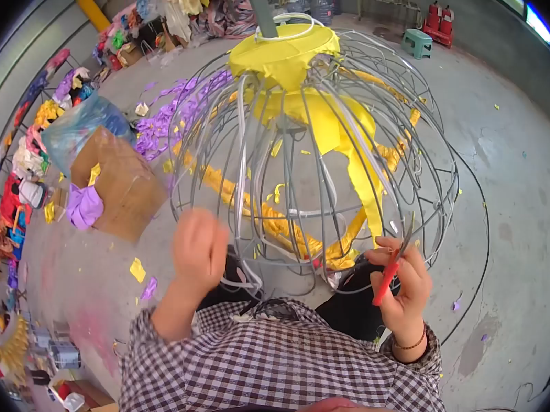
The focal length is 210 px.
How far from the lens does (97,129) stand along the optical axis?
104.2 centimetres

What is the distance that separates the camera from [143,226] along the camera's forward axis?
1.30 meters

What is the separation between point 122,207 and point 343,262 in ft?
4.14

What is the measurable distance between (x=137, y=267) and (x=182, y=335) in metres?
1.18

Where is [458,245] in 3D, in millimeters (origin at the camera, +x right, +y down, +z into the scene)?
(970, 198, 790)

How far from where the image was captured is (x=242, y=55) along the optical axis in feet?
0.98

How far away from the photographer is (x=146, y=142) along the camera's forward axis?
1586 millimetres

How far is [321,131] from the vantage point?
0.36m

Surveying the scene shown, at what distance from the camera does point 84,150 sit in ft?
3.65

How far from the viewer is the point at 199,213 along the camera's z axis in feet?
0.79

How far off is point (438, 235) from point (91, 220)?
4.602 feet

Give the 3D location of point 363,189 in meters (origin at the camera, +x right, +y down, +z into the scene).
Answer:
(0.161, -0.031, 0.363)

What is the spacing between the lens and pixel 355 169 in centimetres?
35.3

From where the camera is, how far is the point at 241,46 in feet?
1.06

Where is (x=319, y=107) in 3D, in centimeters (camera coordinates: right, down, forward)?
(8.1, -18.2, 35.4)
